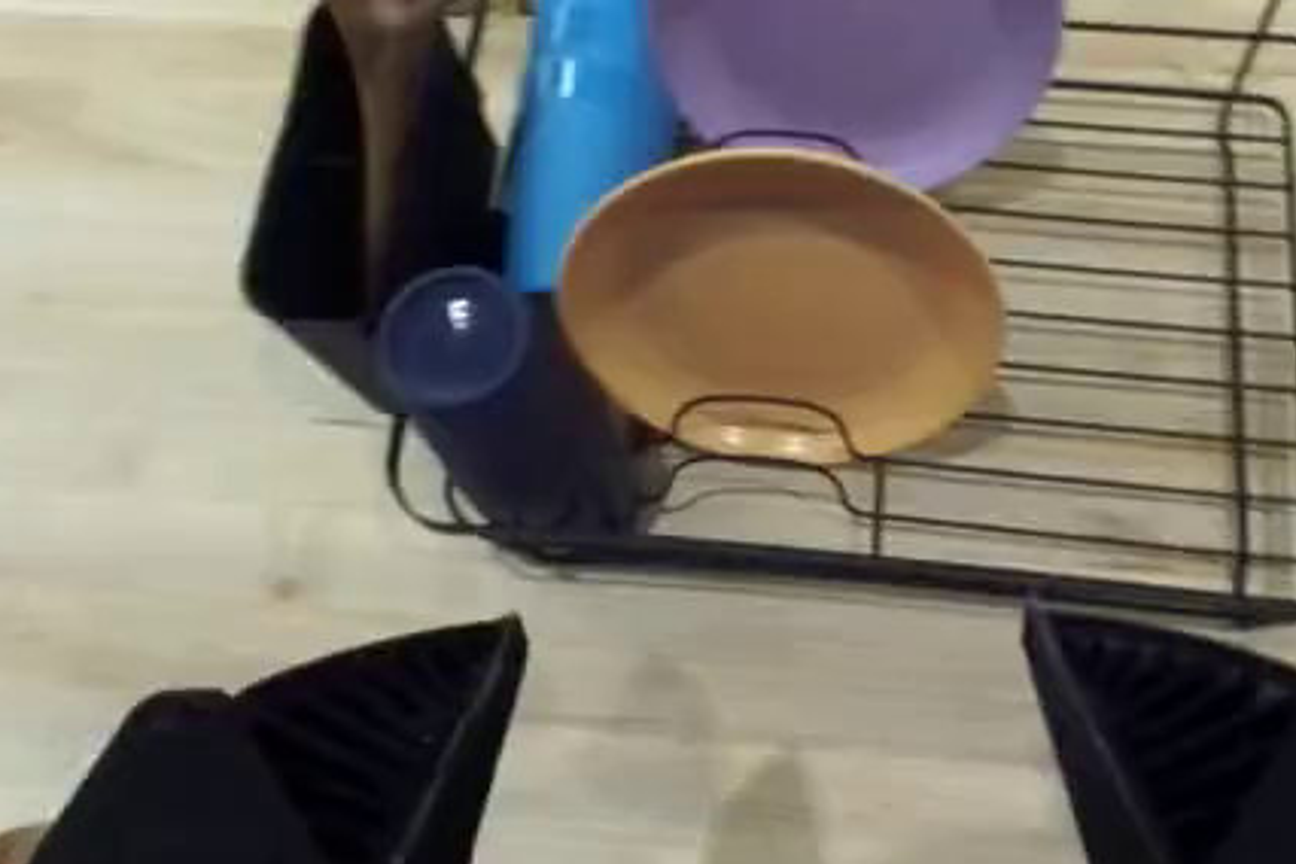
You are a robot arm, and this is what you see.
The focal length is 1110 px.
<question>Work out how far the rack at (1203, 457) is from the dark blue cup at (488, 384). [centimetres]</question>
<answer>33.6</answer>
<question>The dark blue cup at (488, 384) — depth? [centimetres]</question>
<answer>36.1</answer>
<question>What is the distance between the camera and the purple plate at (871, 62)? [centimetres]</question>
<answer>49.5</answer>
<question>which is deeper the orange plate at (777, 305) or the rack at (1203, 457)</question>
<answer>rack</answer>
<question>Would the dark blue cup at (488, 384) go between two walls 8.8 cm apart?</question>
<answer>Yes.</answer>
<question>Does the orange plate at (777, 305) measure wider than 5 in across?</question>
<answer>Yes.</answer>
